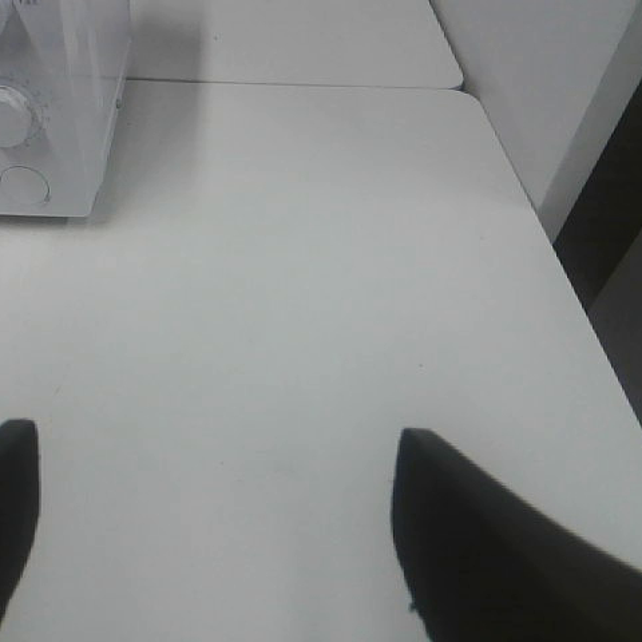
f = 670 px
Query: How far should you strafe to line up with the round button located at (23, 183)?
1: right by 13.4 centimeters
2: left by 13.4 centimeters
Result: 2
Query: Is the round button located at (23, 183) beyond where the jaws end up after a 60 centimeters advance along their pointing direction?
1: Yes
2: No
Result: 2
